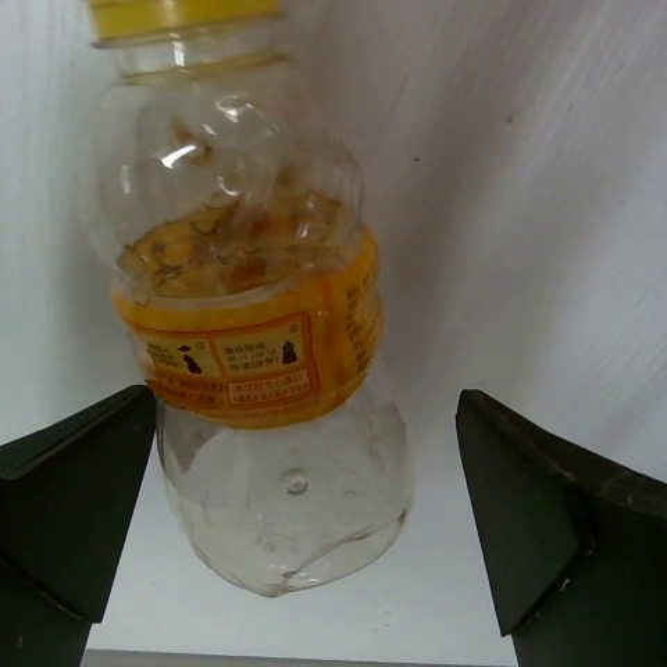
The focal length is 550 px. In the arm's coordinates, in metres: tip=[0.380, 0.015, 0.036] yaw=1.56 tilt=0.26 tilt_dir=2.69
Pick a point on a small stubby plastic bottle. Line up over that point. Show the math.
Small stubby plastic bottle: pixel (220, 202)
Where the gripper would land: (297, 347)
Gap right in the picture ≈ -0.016 m
Gap up in the picture ≈ 0.060 m
Picture right, in the arm's axes = (cos(yaw), sin(yaw)) = (cos(1.56), sin(1.56)) = (0.011, 1.000)
Picture up, in the arm's axes = (-sin(yaw), cos(yaw)) = (-1.000, 0.011)
Move = gap right × picture right + gap up × picture up = -0.016 × (0.011, 1.000) + 0.060 × (-1.000, 0.011) = (-0.060, -0.015) m
Target = tip + move = (0.380, 0.015) + (-0.060, -0.015) = (0.320, 0.000) m
Distance to move = √((-0.060)² + (-0.015)²) = 0.062 m
Lined up before the move (within 0.02 m)? 0.062 ≥ 0.02, so no
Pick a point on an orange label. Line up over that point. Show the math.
Orange label: pixel (282, 360)
Where the gripper would land: (297, 347)
Gap right in the picture ≈ -0.005 m
Gap up in the picture ≈ 0.037 m, after correcting for the viewing angle (in raw pixels, the point is below the landing spot)
Picture right, in the arm's axes = (cos(yaw), sin(yaw)) = (cos(1.56), sin(1.56)) = (0.011, 1.000)
Picture up, in the arm's axes = (-sin(yaw), cos(yaw)) = (-1.000, 0.011)
Move = gap right × picture right + gap up × picture up = -0.005 × (0.011, 1.000) + 0.037 × (-1.000, 0.011) = (-0.037, -0.005) m
Target = tip + move = (0.380, 0.015) + (-0.037, -0.005) = (0.343, 0.010) m
Distance to move = √((-0.037)² + (-0.005)²) = 0.037 m
Lined up before the move (within 0.02 m)? 0.037 ≥ 0.02, so no
